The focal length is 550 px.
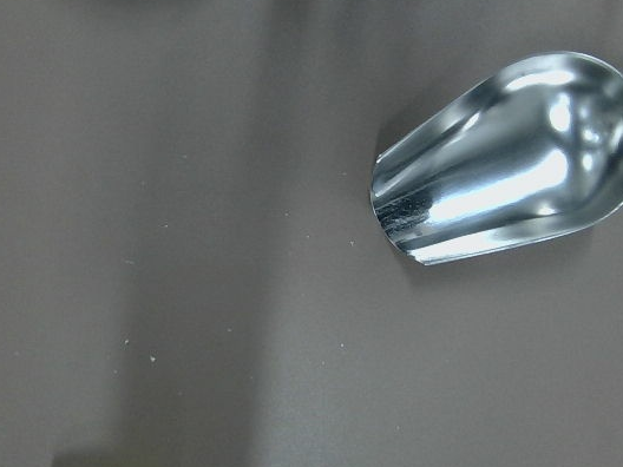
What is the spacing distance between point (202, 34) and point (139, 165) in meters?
0.09

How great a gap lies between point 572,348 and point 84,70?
0.34 meters

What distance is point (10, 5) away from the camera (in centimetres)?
33.5

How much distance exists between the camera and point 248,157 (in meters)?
0.33

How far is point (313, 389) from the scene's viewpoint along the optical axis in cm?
33.6

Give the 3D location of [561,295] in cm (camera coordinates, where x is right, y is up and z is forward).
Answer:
(15.1, -3.7, 33.0)

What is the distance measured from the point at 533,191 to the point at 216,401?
0.739 ft

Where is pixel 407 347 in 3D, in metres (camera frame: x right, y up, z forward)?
(0.059, -0.070, 0.334)

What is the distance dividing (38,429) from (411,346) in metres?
0.24

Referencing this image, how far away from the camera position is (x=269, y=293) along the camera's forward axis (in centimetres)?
33.6

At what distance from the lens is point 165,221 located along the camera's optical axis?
0.34m

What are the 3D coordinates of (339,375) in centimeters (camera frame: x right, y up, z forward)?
(1.7, -8.8, 33.6)

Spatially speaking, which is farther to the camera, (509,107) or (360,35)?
(360,35)

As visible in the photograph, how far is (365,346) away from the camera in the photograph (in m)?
0.34

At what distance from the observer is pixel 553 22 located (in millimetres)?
325

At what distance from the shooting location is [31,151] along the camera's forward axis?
33.8 cm

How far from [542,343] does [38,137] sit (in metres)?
0.33

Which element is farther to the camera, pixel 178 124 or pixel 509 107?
pixel 178 124

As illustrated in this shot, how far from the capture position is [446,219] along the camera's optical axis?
0.31 m

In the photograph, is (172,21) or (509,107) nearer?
(509,107)

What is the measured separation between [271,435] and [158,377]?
7.9 cm
